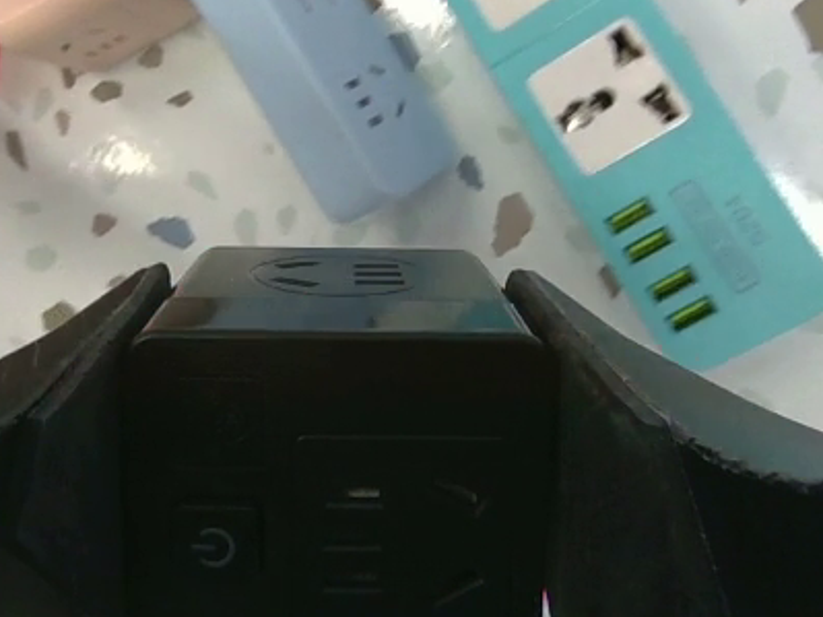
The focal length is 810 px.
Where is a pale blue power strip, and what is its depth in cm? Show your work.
Pixel: (718, 271)
Edge pixels: (542, 154), (691, 58)
Size in the image = sqrt((691 - 542)**2 + (154 - 58)**2) = 177 px
Physical size ~ 4.8 cm
Depth = focal length * physical size / size in the image = 810 * 4.8 / 177 = 22.0 cm
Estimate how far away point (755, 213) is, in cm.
21.5
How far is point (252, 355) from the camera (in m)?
0.104
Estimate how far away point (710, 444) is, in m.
0.072
